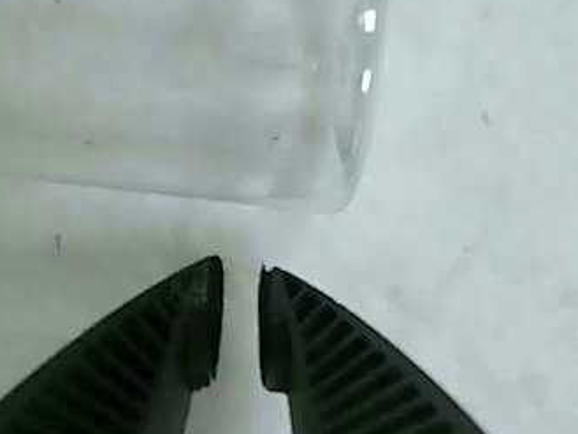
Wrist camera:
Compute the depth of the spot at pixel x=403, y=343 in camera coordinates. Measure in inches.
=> 5.5 in
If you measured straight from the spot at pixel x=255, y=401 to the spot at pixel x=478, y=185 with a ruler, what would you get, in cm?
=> 5.5 cm
